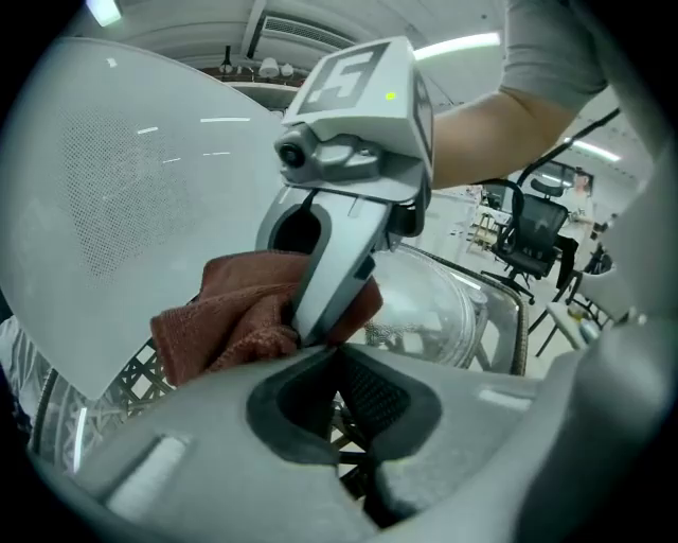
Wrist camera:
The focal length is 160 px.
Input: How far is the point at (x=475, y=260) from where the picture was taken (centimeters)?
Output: The depth is 178.8 cm.
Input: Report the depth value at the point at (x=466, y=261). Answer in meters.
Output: About 1.751 m from the camera.
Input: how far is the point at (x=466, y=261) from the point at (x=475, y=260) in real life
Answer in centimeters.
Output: The distance is about 20.3 cm.
